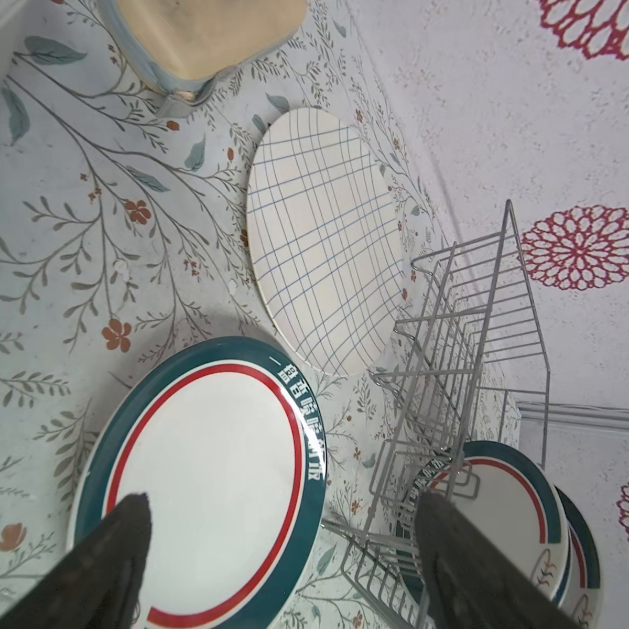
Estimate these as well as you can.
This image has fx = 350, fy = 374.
Q1. how far is the largest plate at (210, 440) off the gripper centerline, left or right? [inches] Round it.
A1. Left by 2 inches.

Q2. Along the approach axis, how far is the largest plate at (210, 440) ahead of the jaws? [inches] Round it.
A2. 5 inches.

Q3. Forward distance along the tool axis, fingertips to the large grid-lined plate at (322, 219)? [inches] Round it.
A3. 12 inches.

Q4. From the wrist camera view, is the large grid-lined plate at (322, 219) on the gripper's left side? Reply YES or NO.
A4. NO.

